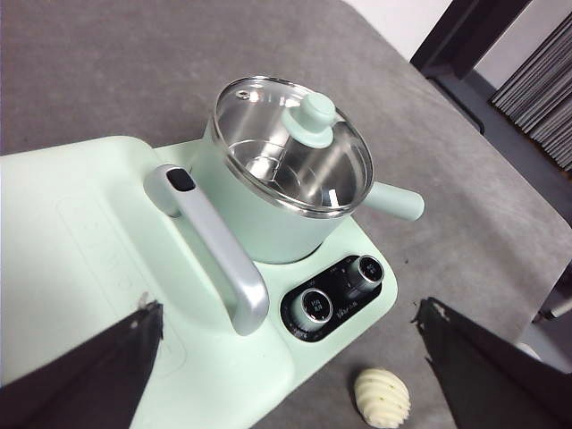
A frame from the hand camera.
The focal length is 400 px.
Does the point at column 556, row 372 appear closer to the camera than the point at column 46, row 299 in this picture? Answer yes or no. Yes.
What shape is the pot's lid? The pot's lid is round.
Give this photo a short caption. Pale green cooker with a lidded pot
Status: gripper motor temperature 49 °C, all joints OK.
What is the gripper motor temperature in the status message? 49 °C
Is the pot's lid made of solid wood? No, the pot's lid is see-through, like glass.
